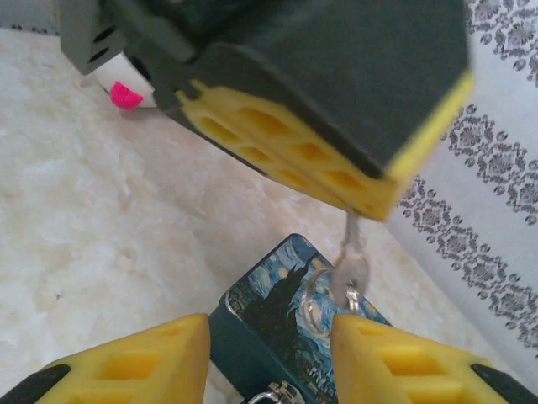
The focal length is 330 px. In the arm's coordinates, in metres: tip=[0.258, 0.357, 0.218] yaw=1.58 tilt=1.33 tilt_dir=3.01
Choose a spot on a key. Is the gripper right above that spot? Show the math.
Key: at (352, 252)
Where the gripper would land: (271, 330)
Error right in the image ≈ 0.014 m
Error up in the image ≈ 0.017 m
Image right, in the arm's axes = (cos(yaw), sin(yaw)) = (cos(1.58), sin(1.58)) = (-0.009, 1.000)
Image up, in the arm's axes = (-sin(yaw), cos(yaw)) = (-1.000, -0.009)
Move = error right * image right + error up * image up = 0.014 * (-0.009, 1.000) + 0.017 * (-1.000, -0.009) = (-0.017, 0.014) m
Target = tip + move = (0.258, 0.357) + (-0.017, 0.014) = (0.241, 0.371) m
Distance to move = sqrt((-0.017)^2 + 0.014^2) = 0.022 m
Lined up (within 0.02 m)? 0.022 >= 0.02, so no
